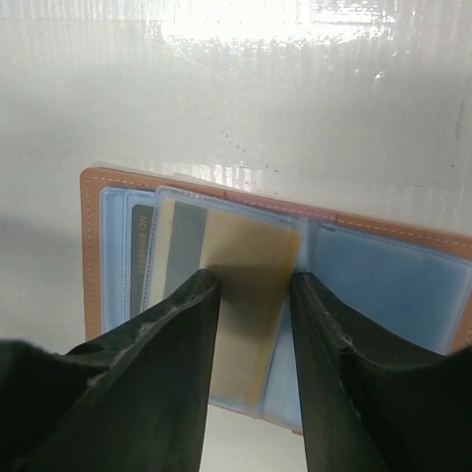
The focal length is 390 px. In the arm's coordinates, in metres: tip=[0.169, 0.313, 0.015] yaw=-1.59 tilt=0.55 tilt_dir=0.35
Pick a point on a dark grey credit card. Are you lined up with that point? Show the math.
Dark grey credit card: pixel (141, 211)
Where the gripper would land: (259, 283)
Offset right in the image ≈ -0.047 m
Offset up in the image ≈ 0.026 m
Image right, in the arm's axes = (cos(yaw), sin(yaw)) = (cos(-1.59), sin(-1.59)) = (-0.019, -1.000)
Image up, in the arm's axes = (-sin(yaw), cos(yaw)) = (1.000, -0.019)
Move = offset right * image right + offset up * image up = -0.047 * (-0.019, -1.000) + 0.026 * (1.000, -0.019) = (0.027, 0.047) m
Target = tip + move = (0.169, 0.313) + (0.027, 0.047) = (0.196, 0.360) m
Distance to move = sqrt(0.027^2 + 0.047^2) = 0.054 m
Lined up (within 0.02 m)? 0.054 >= 0.02, so no
